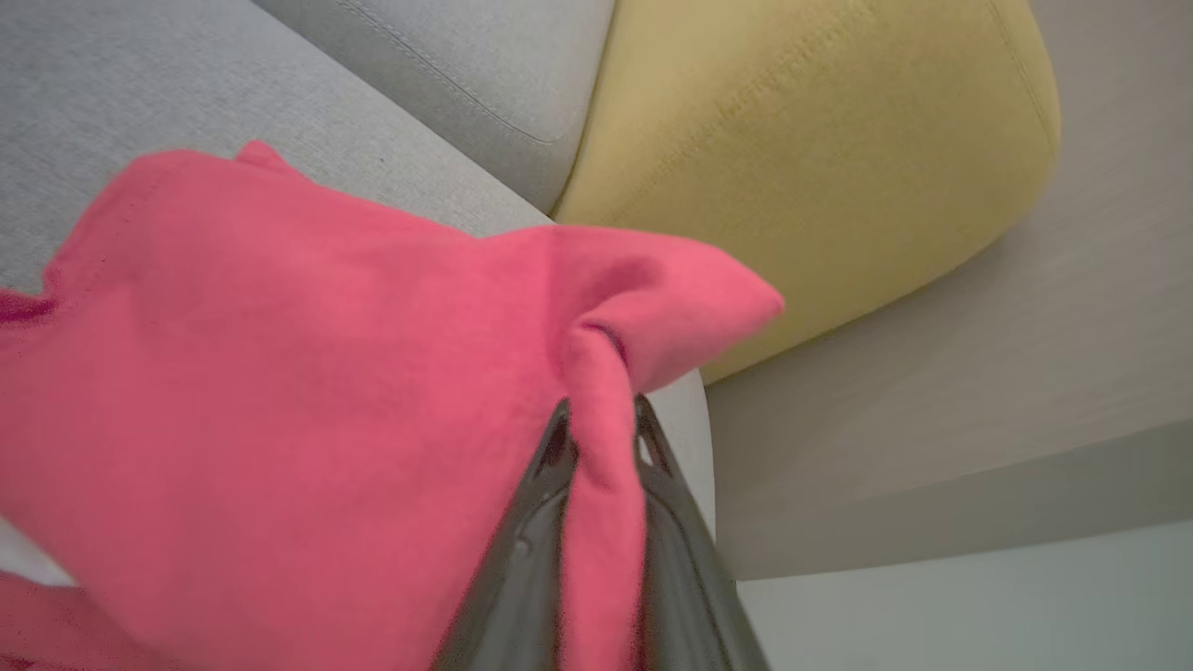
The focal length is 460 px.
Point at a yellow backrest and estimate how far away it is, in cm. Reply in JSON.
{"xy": [802, 121], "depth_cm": 34.1}
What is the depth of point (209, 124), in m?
0.198
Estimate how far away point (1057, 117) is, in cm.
35.4
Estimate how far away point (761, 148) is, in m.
0.360
